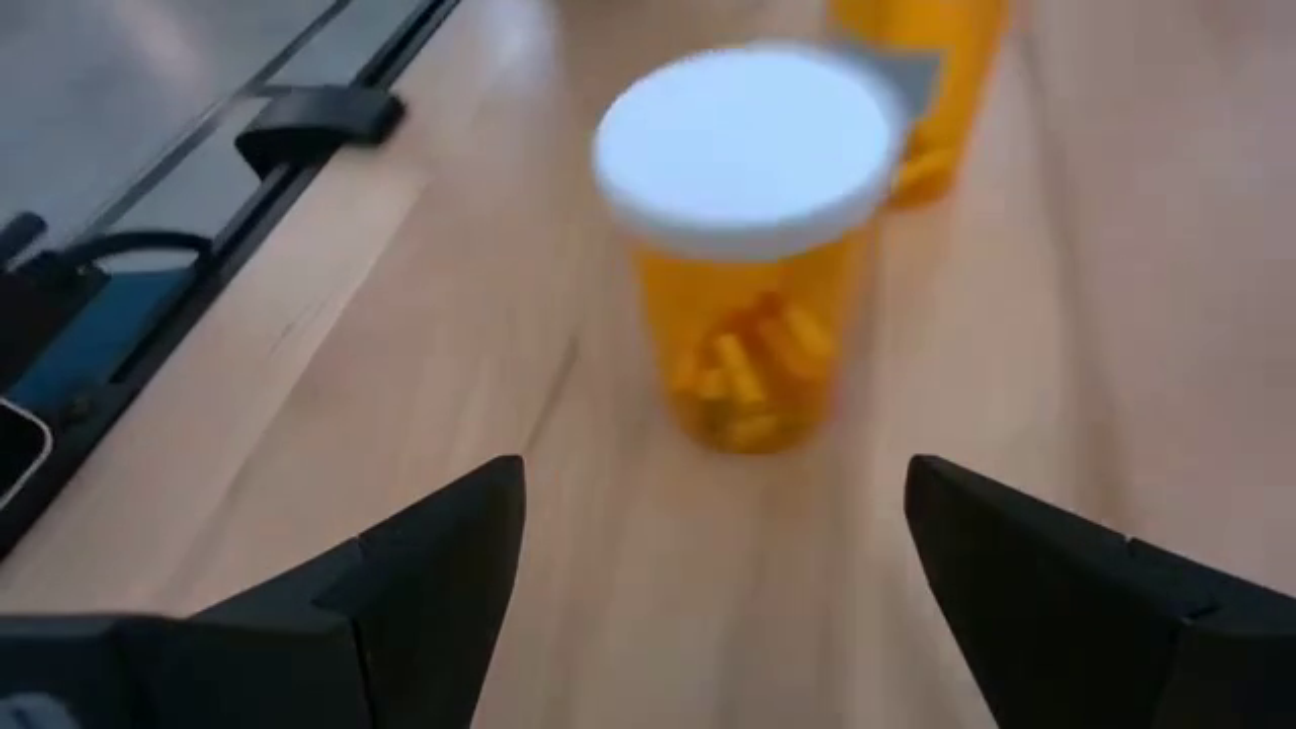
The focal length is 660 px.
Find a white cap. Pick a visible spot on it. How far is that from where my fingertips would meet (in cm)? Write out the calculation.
Where the fingertips would meet: pixel (716, 479), depth ≈ 10.9 cm
White cap: pixel (750, 140), depth ≈ 9.6 cm
Ahead = object depth − fingertip depth = 9.6 − 10.9 = -1.3 cm
Right of the fingertips ≈ 0.4 cm
Down from the fingertips ≈ -5.2 cm
Distance = √(ahead² + right² + down²) = √((-1.3)² + 0.4² + (-5.2)²) = 5.4 cm
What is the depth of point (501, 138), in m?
0.222
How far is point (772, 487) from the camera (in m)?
0.133
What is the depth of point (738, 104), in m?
0.101
